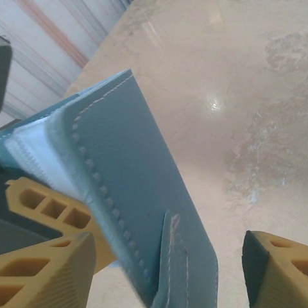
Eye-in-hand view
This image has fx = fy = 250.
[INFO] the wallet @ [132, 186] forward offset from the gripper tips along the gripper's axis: 0.9 cm.
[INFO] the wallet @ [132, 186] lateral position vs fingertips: Left by 1.4 cm.
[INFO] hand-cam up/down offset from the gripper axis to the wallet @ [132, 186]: Up by 1.9 cm.
